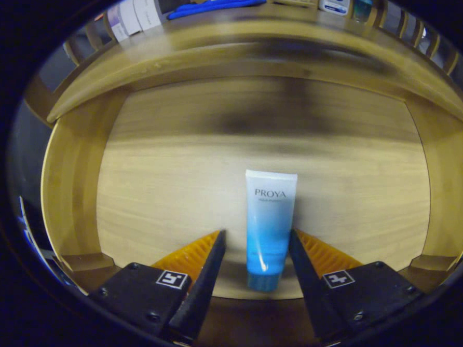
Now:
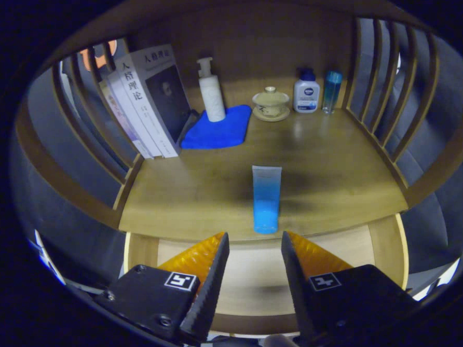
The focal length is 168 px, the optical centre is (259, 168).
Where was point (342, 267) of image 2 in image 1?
on the gripper
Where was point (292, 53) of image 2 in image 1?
out of view
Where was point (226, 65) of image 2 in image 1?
out of view
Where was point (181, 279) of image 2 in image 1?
on the gripper
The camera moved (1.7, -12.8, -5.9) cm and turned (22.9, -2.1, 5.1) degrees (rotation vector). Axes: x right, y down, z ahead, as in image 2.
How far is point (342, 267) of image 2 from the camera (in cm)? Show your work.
In image 1: it moves with the camera, so can't triangulate
Estimated depth: about 7.5 cm
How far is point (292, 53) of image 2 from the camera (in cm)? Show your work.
In image 1: out of view, so can't triangulate
Estimated depth: about 27.4 cm
